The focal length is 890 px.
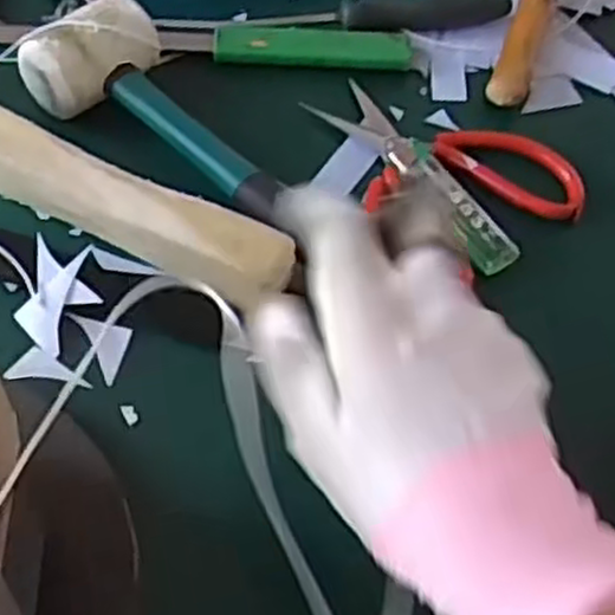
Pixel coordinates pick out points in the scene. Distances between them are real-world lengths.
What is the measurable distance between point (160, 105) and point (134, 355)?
0.14m

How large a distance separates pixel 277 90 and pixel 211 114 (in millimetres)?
45

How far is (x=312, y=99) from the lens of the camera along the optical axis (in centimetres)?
51.7

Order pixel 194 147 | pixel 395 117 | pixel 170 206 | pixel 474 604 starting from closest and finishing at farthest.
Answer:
pixel 474 604
pixel 170 206
pixel 194 147
pixel 395 117

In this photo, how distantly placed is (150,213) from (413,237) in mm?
166

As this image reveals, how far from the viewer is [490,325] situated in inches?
11.26

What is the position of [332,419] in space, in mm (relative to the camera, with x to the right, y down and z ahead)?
(7, 34, 271)

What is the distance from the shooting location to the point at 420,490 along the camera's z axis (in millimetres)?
254

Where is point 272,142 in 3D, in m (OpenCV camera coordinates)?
(-0.020, -0.092, 0.495)

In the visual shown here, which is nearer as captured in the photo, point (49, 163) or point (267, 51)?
point (49, 163)

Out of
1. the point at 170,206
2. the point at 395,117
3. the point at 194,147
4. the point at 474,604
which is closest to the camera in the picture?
the point at 474,604

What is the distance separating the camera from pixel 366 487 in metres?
0.26

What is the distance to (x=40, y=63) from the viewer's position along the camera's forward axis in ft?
1.51

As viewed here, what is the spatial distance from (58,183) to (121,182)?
32 millimetres

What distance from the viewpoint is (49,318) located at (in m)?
0.42

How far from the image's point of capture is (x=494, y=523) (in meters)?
0.25

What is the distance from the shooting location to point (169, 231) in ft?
1.36

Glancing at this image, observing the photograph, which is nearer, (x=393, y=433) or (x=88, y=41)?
(x=393, y=433)

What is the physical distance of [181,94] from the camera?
506 mm

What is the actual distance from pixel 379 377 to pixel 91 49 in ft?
0.96

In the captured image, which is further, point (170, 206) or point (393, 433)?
point (170, 206)

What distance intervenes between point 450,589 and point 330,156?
0.29m

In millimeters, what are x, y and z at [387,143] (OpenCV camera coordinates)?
(43, -90, 497)
